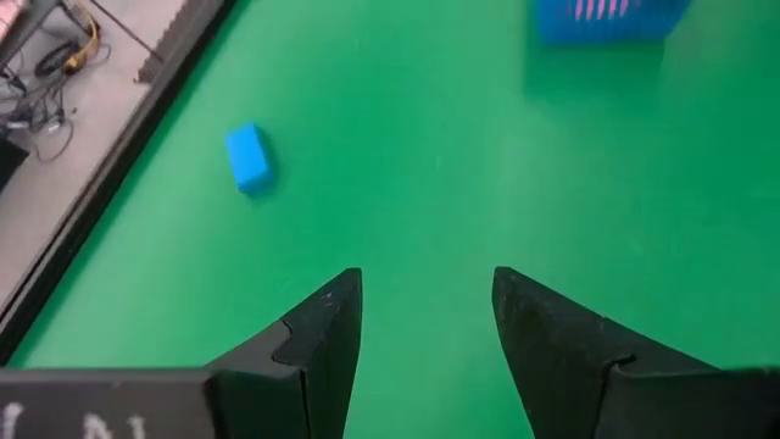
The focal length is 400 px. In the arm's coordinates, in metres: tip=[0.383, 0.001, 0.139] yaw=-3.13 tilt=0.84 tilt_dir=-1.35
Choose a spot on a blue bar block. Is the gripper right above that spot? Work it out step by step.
Blue bar block: at (248, 156)
Spot straight below the gripper: (467, 362)
Gap right in the image ≈ -0.168 m
Gap up in the image ≈ 0.169 m
Image right, in the arm's axes = (cos(yaw), sin(yaw)) = (cos(-3.13), sin(-3.13)) = (-1.000, -0.012)
Image up, in the arm's axes = (-sin(yaw), cos(yaw)) = (0.012, -1.000)
Move = gap right × image right + gap up × image up = -0.168 × (-1.000, -0.012) + 0.169 × (0.012, -1.000) = (0.170, -0.167) m
Target = tip + move = (0.383, 0.001) + (0.170, -0.167) = (0.553, -0.166) m
Distance to move = √(0.170² + (-0.167)²) = 0.238 m
Lined up (within 0.02 m)? 0.238 ≥ 0.02, so no
